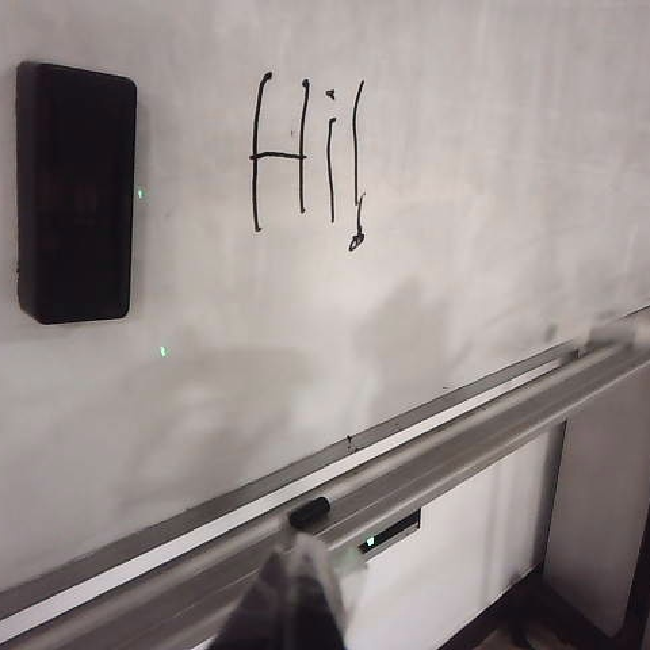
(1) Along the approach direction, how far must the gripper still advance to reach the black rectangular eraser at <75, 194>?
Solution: About 9.2 inches, forward only.
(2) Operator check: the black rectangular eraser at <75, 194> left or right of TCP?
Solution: The answer is left.
